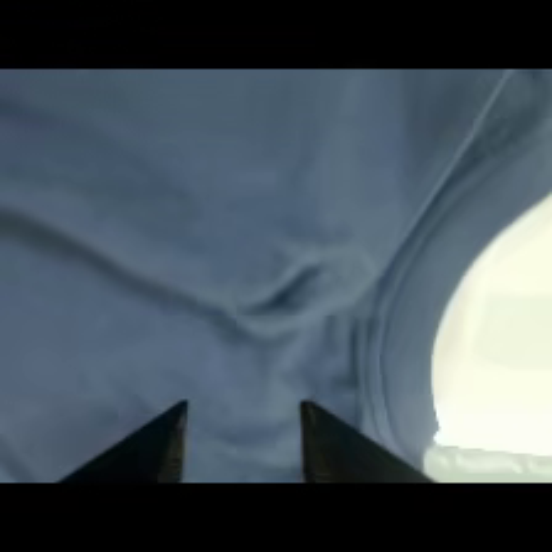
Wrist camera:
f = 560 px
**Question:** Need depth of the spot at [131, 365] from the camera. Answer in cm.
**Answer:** About 28.3 cm

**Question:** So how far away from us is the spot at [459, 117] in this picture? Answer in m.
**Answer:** About 0.215 m

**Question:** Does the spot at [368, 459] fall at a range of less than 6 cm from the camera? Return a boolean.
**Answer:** False

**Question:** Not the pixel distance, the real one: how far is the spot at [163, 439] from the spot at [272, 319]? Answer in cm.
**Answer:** About 11.6 cm

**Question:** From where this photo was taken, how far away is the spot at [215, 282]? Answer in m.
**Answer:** About 0.257 m

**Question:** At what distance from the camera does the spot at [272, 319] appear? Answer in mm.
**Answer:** About 263 mm

